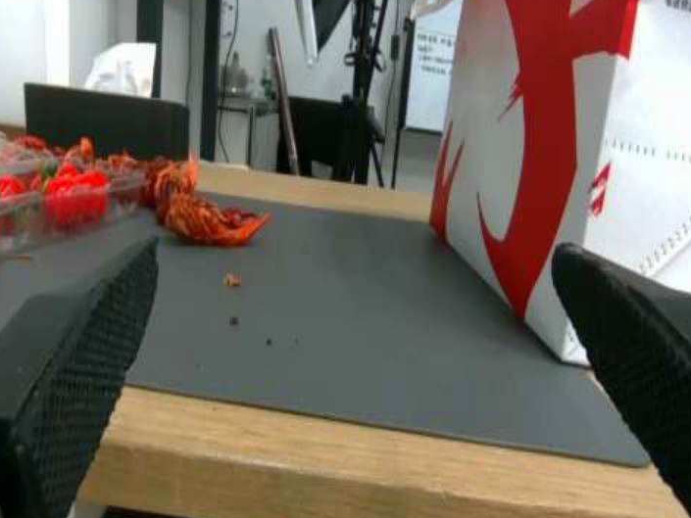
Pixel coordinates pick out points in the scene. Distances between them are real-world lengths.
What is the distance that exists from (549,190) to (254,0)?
271.2cm

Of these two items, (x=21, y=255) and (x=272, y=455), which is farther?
(x=21, y=255)

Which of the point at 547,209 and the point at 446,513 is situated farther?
the point at 547,209

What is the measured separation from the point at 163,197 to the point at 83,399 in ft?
1.308

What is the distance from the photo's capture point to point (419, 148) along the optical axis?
109.81 inches

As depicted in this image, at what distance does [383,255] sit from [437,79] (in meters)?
2.298

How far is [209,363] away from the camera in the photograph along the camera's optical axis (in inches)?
8.95

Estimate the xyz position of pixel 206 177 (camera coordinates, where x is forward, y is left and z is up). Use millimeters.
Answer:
(715, 214, 94)

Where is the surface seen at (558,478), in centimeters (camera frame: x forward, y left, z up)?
(18.6, -8.0, -6.2)

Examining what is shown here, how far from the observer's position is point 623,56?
0.251 metres

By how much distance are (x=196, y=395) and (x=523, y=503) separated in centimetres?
13.1

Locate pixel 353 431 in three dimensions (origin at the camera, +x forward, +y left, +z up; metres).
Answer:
(0.196, -0.003, -0.052)

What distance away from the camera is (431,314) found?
0.318m

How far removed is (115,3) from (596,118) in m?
0.959

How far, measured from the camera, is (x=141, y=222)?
0.430m

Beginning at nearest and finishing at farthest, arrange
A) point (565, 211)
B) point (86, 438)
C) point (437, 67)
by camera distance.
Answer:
point (86, 438), point (565, 211), point (437, 67)

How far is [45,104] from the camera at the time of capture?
0.697 meters

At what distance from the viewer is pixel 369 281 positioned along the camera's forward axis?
0.364 metres

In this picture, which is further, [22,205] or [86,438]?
[22,205]

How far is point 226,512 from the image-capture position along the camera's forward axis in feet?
0.564

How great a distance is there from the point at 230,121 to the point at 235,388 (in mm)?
1786

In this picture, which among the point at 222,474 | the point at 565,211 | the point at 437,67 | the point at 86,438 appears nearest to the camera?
the point at 86,438

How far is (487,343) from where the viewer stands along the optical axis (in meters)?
0.290
